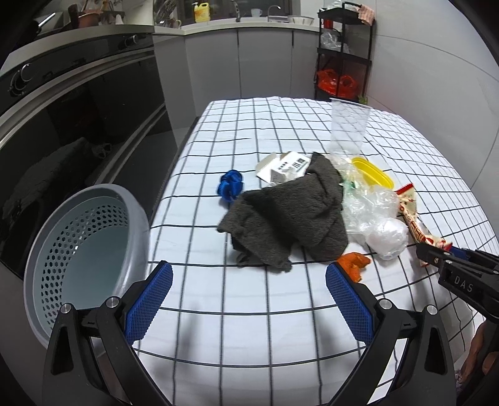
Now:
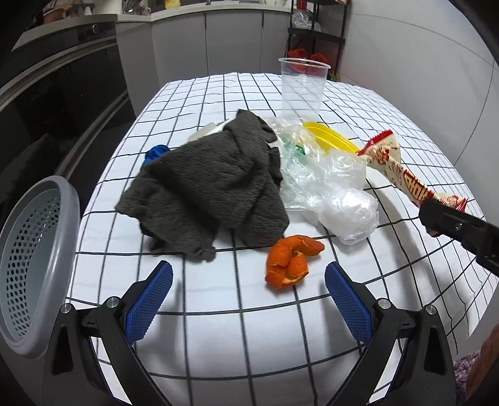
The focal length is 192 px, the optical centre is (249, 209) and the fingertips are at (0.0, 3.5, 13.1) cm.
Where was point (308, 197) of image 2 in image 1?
[359, 223]
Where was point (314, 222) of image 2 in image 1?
[362, 243]
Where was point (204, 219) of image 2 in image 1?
[283, 239]
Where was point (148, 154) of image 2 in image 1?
[225, 177]
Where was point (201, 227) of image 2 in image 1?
[281, 244]
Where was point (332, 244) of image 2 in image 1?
[373, 259]
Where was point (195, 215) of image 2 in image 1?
[277, 235]
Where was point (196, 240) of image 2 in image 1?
[278, 255]
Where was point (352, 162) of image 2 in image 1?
[390, 197]
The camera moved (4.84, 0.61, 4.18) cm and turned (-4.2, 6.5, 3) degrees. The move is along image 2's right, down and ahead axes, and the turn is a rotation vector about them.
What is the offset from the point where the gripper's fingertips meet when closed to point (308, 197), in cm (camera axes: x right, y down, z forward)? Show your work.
Same point in image 1: (359, 223)
Lens distortion: too large to triangulate
Depth ≈ 14.7 cm
Right of the camera ≈ 4.7 cm
Down from the camera ≈ -0.9 cm
Offset = (right, down, depth) − fingertips = (4.7, -0.9, 14.7) − (0.0, 3.5, 13.1) = (4.7, -4.4, 1.6) cm
Between the fingers? no
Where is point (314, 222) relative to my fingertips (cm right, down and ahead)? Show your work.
Same point in image 1: (362, 243)
Lens distortion: too large to triangulate
Depth ≈ 15.6 cm
Right of the camera ≈ 5.5 cm
Down from the camera ≈ 1.1 cm
Offset = (right, down, depth) − fingertips = (5.5, 1.1, 15.6) − (0.0, 3.5, 13.1) = (5.5, -2.4, 2.5) cm
Between the fingers? no
